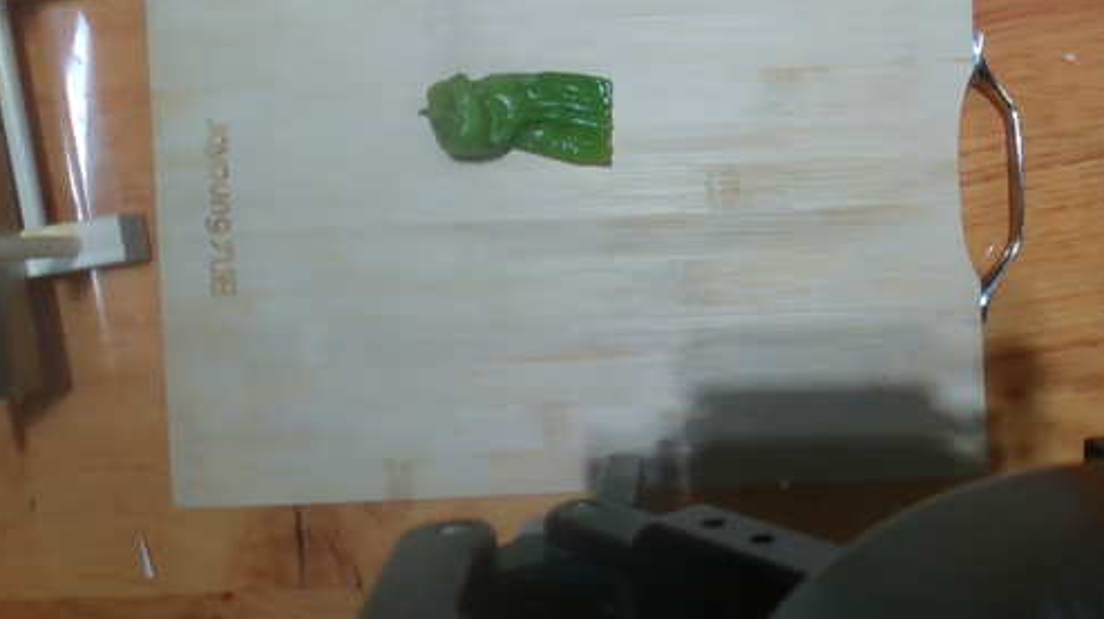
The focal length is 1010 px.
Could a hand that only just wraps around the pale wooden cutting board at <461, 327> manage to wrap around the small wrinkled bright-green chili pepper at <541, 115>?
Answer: Yes.
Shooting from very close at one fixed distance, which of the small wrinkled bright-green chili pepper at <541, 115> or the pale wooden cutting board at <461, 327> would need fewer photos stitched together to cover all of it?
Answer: The small wrinkled bright-green chili pepper.
